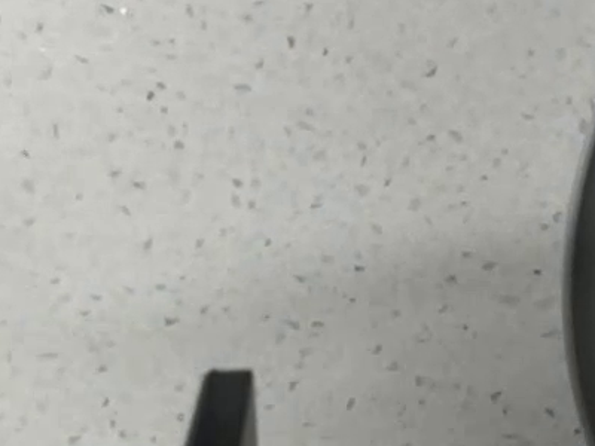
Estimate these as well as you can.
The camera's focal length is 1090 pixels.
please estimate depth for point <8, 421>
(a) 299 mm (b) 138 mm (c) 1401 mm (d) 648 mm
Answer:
a
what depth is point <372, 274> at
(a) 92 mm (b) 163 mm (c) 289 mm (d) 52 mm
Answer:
c
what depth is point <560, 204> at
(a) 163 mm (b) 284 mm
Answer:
b
